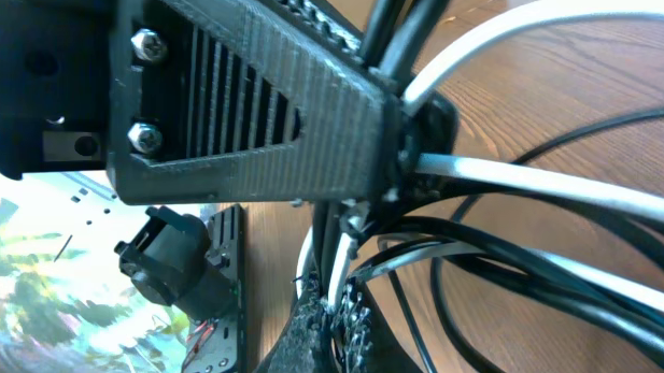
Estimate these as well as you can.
**Question:** How far away from the viewer does point 189,192 sit? Round it. Tell me briefly.
**Answer:** Around 8 centimeters.

**Question:** How far away from the viewer does point 476,74 sit? Round it. Tell me briefly.
**Answer:** Around 64 centimeters.

**Question:** How far away from the viewer does point 104,161 sit? Round it. Tell me briefly.
**Answer:** Around 10 centimeters.

**Question:** How far away from the viewer does point 100,300 sit? Round it. Tell me briefly.
**Answer:** Around 118 centimeters.

**Question:** How far away from the viewer does point 602,129 sit? Round it. Tell me briefly.
**Answer:** Around 43 centimeters.

**Question:** How far away from the viewer does point 171,72 sit? Round it. Tell me briefly.
**Answer:** Around 8 centimeters.

**Question:** depth from camera for point 583,85
Round it. Answer in a sentence.
**Answer:** It's about 50 centimeters away.

**Question:** distance between point 171,72 and point 476,74? Round it. Tell me briefly.
**Answer:** Around 66 centimeters.

